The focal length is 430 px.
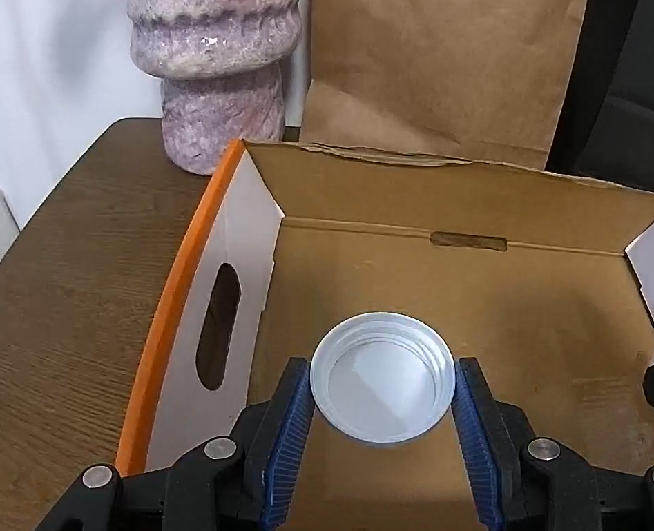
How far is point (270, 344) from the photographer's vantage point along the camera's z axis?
234 millimetres

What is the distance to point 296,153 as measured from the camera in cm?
25.4

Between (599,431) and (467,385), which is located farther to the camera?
(599,431)

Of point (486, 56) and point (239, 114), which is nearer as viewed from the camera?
point (486, 56)

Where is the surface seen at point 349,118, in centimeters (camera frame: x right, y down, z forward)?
(1.6, -11.8, 32.7)

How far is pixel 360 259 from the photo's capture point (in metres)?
0.28

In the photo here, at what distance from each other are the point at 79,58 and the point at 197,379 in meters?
0.41

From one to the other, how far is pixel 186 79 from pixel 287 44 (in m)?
0.07

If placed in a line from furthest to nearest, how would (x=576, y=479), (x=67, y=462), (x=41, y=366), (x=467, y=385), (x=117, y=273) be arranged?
1. (x=117, y=273)
2. (x=41, y=366)
3. (x=67, y=462)
4. (x=467, y=385)
5. (x=576, y=479)

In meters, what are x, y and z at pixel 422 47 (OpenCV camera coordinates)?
(0.065, -0.156, 0.270)

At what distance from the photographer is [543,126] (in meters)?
0.28

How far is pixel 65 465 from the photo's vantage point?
17.8cm

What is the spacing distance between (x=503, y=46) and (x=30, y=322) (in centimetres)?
37.6

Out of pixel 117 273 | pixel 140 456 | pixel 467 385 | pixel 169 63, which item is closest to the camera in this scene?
pixel 467 385

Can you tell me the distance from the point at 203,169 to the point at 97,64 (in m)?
0.22

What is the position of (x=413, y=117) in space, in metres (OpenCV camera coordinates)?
(0.064, -0.114, 0.308)

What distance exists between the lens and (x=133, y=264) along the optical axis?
0.894 feet

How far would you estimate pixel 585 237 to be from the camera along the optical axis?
0.28 meters

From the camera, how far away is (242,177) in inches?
9.49

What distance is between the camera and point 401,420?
4.24 inches

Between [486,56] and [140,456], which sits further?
[486,56]

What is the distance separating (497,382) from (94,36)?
0.49m

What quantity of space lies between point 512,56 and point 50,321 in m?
0.36
